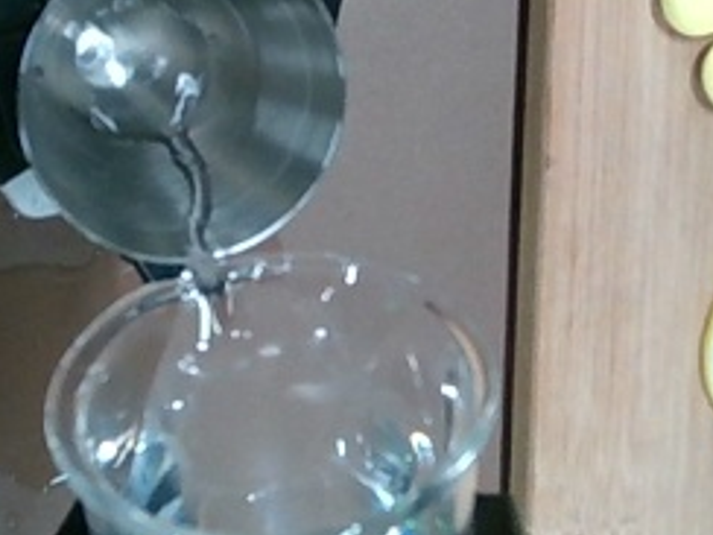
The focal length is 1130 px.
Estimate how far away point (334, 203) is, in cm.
31.0
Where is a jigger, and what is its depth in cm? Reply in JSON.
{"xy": [179, 62], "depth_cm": 15.1}
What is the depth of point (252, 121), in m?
0.15
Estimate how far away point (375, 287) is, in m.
0.15
